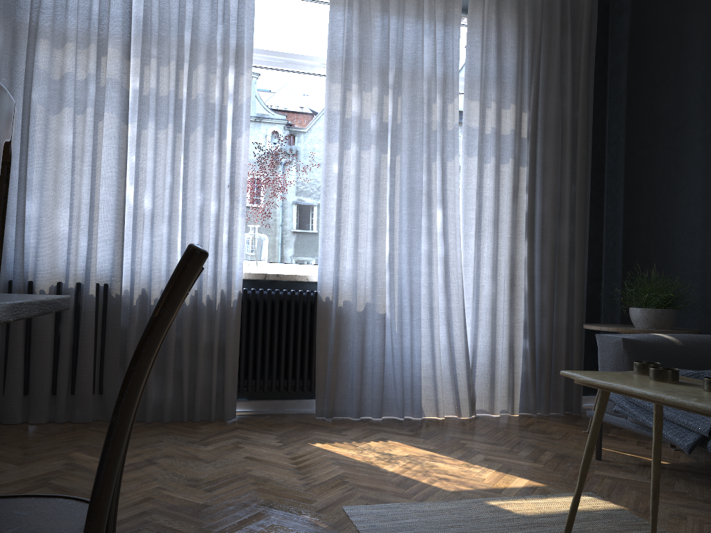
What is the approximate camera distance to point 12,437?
2913mm

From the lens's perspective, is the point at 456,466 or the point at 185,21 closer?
the point at 456,466

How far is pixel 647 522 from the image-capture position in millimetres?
2095

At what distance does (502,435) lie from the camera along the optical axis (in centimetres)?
333

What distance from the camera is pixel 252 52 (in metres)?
3.54

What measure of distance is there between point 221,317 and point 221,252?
1.20ft

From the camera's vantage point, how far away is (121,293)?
329 cm

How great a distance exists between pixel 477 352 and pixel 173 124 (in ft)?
7.33

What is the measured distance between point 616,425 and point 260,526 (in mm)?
1665

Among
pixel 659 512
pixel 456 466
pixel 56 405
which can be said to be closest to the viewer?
pixel 659 512

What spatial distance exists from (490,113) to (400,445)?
2.13 meters

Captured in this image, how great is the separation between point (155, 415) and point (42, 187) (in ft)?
4.42

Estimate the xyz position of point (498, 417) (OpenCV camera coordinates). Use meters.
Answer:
(0.88, 0.87, 3.81)

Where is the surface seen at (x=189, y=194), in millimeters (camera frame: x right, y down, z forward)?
(-911, -448, 3374)

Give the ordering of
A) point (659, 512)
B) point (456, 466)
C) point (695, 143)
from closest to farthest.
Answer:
point (659, 512) < point (456, 466) < point (695, 143)

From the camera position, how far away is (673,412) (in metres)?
2.34

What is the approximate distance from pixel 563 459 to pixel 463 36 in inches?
114

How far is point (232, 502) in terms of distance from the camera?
2148 mm

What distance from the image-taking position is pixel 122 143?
3309 mm

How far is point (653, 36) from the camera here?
3.94 metres

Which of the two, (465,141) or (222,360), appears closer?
(222,360)

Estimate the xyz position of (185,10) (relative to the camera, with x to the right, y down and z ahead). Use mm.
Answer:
(-937, -1464, 3383)

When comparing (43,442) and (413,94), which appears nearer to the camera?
(43,442)
